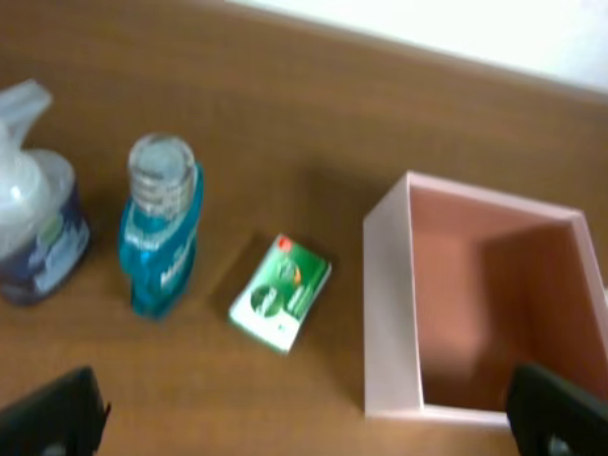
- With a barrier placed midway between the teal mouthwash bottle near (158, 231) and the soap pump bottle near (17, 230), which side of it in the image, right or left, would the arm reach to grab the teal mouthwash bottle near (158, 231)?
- right
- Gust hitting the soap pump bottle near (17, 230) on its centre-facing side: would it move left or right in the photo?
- left
